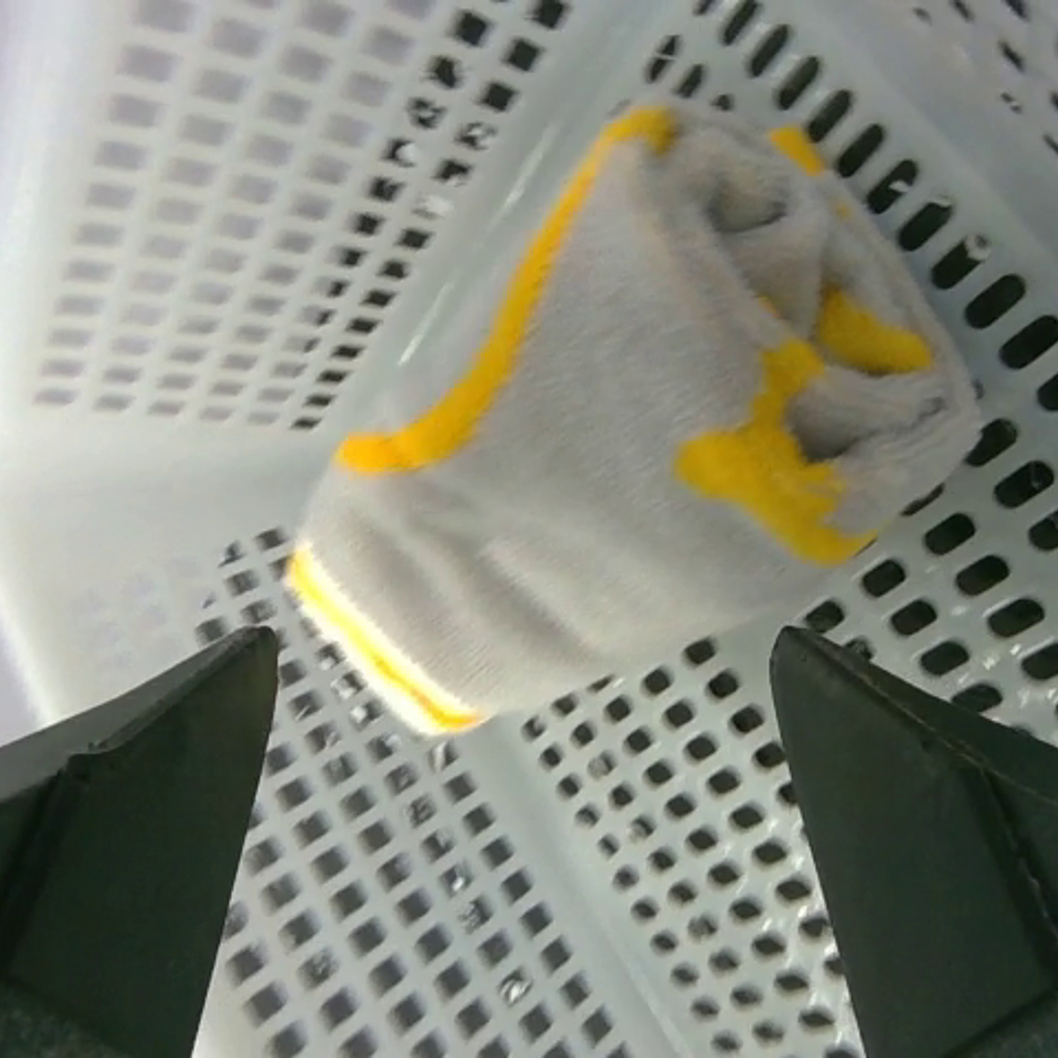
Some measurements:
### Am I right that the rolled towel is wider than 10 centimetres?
no

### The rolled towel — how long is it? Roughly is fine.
14 centimetres

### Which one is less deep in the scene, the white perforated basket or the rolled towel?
the rolled towel

